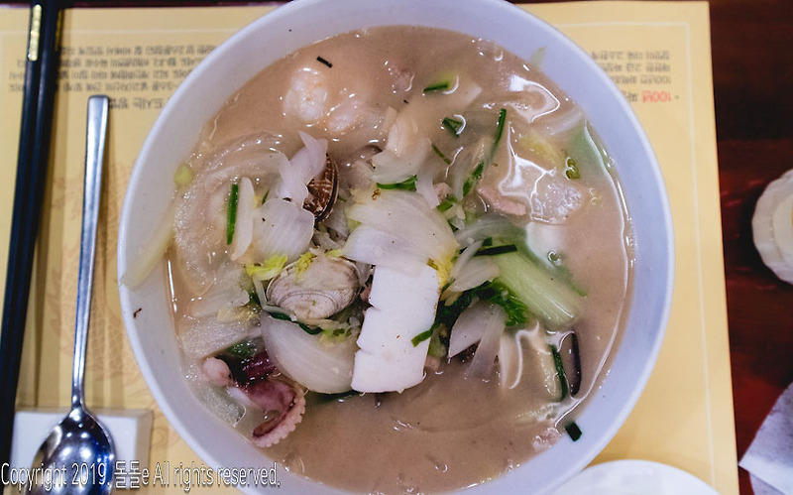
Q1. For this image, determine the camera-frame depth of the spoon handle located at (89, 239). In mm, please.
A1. 330

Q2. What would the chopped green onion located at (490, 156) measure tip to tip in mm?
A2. 39

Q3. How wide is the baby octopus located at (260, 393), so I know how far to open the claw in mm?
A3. 22

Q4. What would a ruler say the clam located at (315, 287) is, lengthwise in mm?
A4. 36

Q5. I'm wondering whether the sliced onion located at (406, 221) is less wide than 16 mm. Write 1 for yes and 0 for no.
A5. 0

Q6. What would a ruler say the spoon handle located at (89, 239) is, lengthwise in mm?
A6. 145

